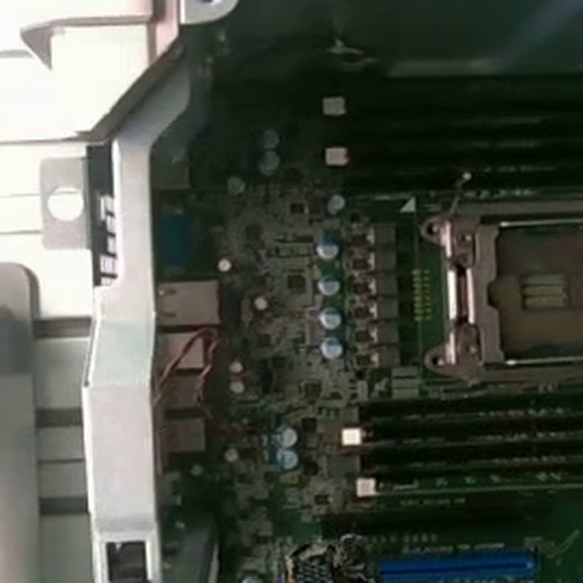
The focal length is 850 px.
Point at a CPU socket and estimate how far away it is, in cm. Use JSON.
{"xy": [545, 276], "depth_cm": 35.9}
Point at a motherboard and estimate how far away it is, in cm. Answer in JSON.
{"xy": [513, 340], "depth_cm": 35.9}
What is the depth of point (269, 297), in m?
0.36
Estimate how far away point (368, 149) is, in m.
0.35
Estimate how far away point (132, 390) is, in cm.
20.9
